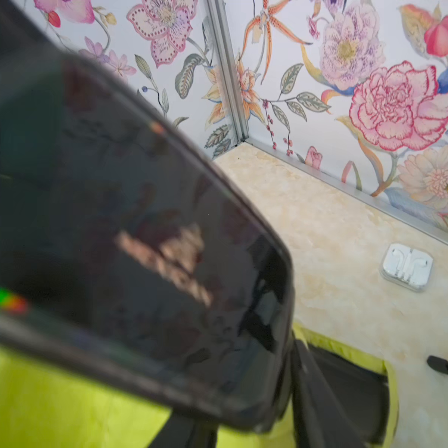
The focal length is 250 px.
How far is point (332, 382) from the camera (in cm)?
10.7
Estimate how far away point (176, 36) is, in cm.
57.2
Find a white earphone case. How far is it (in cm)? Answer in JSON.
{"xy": [407, 267], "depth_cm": 35.6}
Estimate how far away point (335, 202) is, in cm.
49.0
